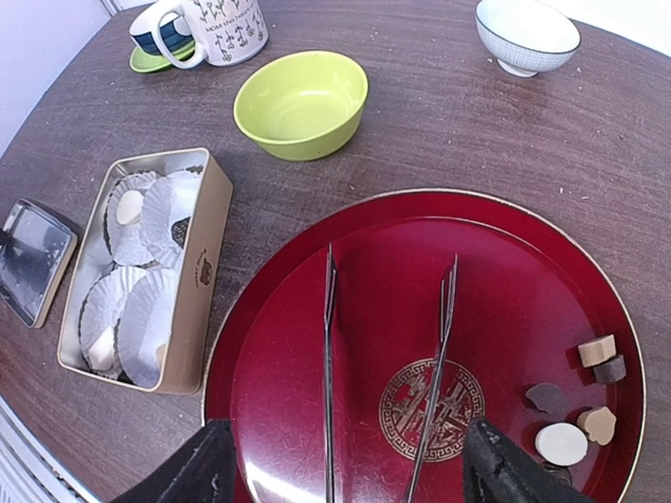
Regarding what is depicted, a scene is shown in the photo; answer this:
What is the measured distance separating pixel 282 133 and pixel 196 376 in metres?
0.217

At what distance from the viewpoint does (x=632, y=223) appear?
236 mm

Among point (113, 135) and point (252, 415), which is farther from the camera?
point (113, 135)

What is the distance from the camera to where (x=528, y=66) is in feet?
0.906

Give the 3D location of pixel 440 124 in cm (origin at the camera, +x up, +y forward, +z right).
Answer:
(11.3, 30.1, 9.1)

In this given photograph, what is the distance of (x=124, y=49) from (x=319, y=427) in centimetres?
64.5

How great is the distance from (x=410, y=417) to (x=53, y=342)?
0.345m

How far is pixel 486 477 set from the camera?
7.1cm

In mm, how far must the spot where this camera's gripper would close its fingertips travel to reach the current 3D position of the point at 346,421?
136

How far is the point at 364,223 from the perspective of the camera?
26.0cm

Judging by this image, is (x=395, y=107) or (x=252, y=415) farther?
(x=395, y=107)

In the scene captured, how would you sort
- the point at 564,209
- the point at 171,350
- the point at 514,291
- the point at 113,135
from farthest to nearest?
the point at 113,135
the point at 564,209
the point at 514,291
the point at 171,350

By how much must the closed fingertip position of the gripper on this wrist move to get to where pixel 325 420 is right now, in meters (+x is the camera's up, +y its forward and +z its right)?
(-0.059, 0.123, -0.012)

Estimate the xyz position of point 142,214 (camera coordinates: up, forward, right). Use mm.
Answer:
(29, 270, -169)

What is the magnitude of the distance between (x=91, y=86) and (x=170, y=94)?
0.221 metres

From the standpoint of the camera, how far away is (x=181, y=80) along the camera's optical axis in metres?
0.391

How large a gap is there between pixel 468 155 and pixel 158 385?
293mm

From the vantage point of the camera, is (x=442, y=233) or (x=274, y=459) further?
(x=442, y=233)

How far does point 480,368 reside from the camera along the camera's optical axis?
21.5cm

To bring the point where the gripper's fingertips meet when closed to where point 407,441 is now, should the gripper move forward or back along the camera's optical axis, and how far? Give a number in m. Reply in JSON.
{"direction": "forward", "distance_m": 0.112}

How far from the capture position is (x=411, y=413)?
0.691 feet

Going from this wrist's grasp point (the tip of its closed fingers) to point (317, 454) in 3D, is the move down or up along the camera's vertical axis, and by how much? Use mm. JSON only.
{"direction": "down", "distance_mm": 81}

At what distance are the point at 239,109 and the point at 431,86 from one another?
0.187 m

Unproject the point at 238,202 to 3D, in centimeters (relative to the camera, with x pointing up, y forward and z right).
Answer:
(4.0, 29.8, -8.9)

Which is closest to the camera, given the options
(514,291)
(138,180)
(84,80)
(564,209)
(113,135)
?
(514,291)

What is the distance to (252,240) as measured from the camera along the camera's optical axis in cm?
28.1

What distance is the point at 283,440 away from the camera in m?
0.215
